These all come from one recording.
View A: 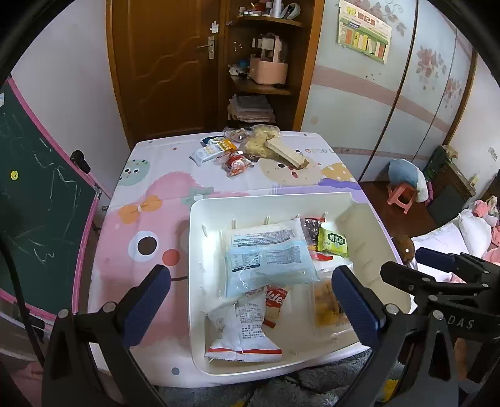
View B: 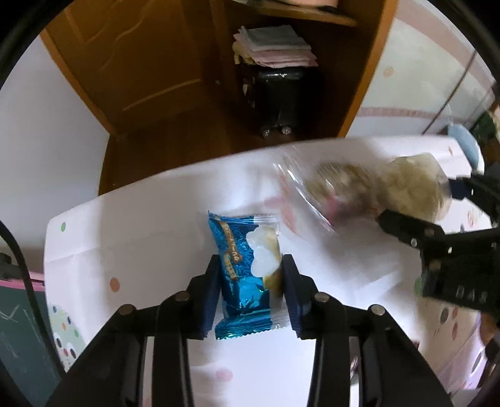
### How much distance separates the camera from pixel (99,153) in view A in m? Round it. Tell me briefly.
Somewhere near 0.96 m.

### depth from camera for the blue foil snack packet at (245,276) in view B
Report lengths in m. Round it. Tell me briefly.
The camera is 0.10 m from the blue foil snack packet at (245,276) in view B.

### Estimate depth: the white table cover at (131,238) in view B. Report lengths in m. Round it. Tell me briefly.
The camera is 0.14 m from the white table cover at (131,238) in view B.

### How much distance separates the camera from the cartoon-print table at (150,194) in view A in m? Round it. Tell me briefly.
0.41 m, roughly.

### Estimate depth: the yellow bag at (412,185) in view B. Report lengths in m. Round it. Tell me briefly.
It's 0.11 m away.

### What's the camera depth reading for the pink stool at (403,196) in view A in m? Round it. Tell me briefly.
The camera is 1.37 m from the pink stool at (403,196) in view A.

